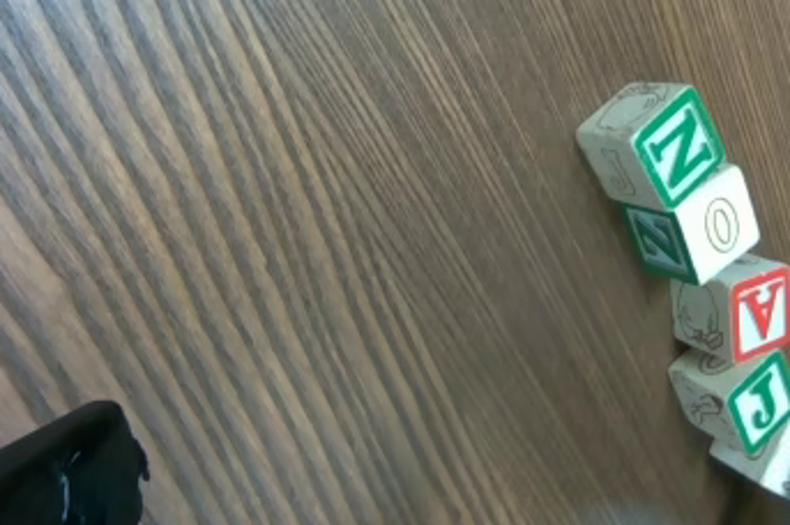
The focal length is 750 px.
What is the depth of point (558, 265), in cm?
25.1
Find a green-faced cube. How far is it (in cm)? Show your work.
Pixel: (650, 143)
Opposite edges: (604, 183), (702, 105)
Size in the image = sqrt((702 - 604)^2 + (183 - 105)^2) = 125 px
Real size ≈ 3.9 cm
Distance = focal length * real size / size in the image = 750 * 3.9 / 125 = 23.4 cm
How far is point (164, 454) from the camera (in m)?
0.20
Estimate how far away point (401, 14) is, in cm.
21.4
